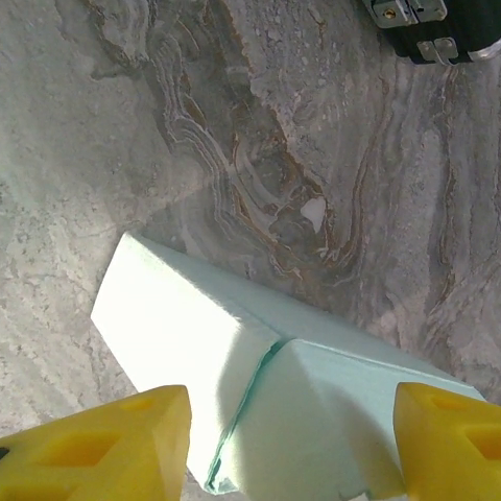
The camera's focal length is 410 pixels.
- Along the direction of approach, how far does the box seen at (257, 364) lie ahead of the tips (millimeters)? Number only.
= 14
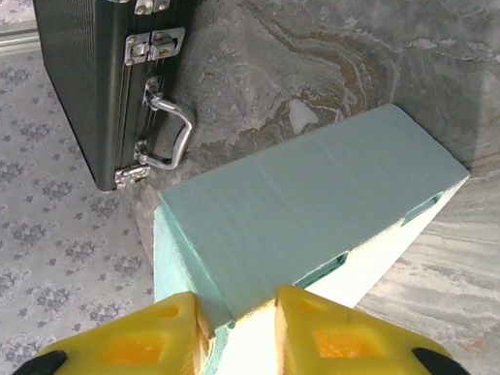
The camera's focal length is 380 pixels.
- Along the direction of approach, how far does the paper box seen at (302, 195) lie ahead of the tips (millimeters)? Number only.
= 27
